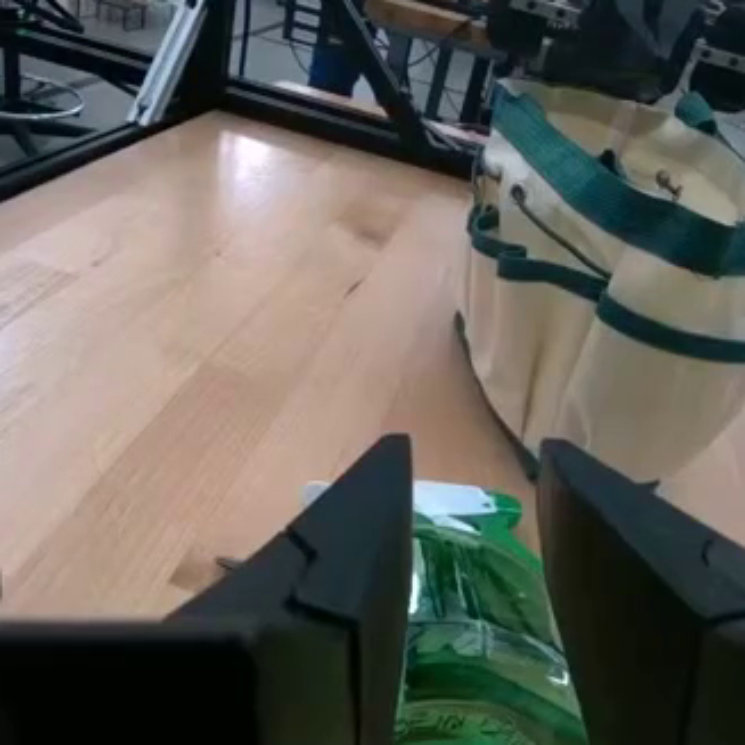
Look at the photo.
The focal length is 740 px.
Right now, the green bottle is 11 centimetres from the gripper tips.
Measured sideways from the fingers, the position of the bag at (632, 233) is 7 centimetres right.
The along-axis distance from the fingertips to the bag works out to 17 centimetres.
